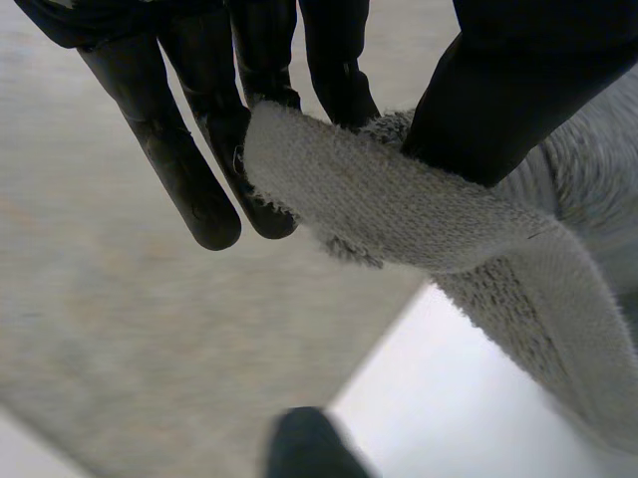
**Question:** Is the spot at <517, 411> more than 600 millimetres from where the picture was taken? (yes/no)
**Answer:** no

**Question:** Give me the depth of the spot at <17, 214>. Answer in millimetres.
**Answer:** about 601 millimetres

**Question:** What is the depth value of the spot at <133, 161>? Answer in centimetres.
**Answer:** about 64.5 centimetres

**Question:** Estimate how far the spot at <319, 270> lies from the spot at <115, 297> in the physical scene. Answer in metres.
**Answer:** about 0.339 metres

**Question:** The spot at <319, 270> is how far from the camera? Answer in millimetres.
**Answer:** about 703 millimetres

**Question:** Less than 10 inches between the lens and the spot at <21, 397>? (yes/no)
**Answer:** no

